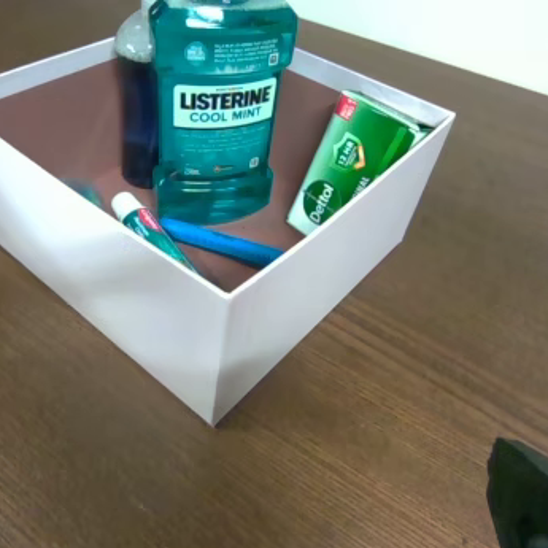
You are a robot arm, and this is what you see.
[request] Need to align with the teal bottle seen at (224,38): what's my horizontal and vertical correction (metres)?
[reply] Right: 0.004 meters; up: 0.076 meters.
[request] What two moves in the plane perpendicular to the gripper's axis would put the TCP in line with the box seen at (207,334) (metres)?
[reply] Left: 0.003 meters; down: 0.028 meters.
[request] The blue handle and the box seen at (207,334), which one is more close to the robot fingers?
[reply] The box.
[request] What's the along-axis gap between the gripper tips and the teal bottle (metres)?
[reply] 0.209 meters.
